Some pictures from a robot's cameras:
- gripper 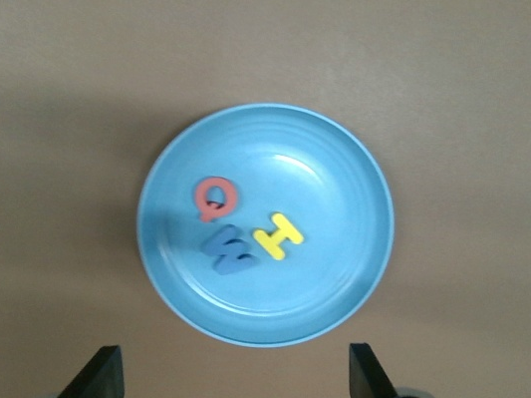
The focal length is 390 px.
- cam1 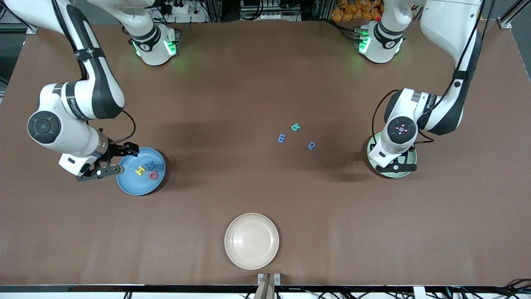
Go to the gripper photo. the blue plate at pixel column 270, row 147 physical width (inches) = 7.8
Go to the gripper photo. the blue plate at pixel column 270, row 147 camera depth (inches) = 11.8
